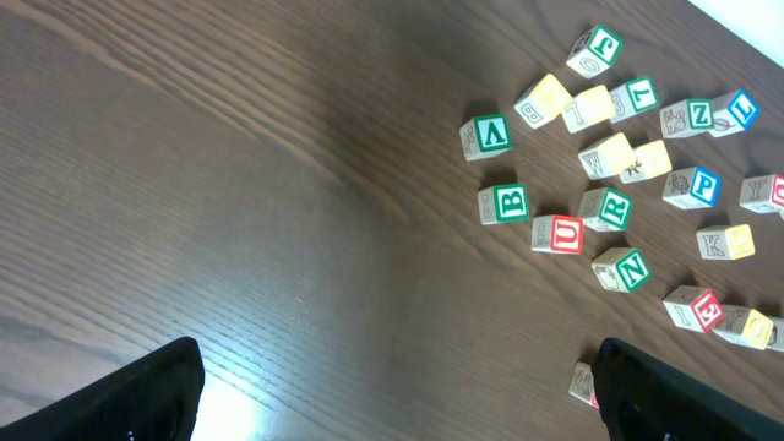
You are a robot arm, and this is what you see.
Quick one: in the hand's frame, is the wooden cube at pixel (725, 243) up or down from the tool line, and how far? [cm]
down 11.0 centimeters

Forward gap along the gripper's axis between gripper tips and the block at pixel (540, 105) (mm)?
277 millimeters

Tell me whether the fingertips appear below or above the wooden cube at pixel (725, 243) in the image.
below

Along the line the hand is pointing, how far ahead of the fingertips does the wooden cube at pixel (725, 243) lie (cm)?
25.5 centimeters

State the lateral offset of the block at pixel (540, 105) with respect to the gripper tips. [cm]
right 12.4 centimeters

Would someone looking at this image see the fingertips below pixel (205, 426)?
no

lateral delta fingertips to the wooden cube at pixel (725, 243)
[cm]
right 31.3 centimeters

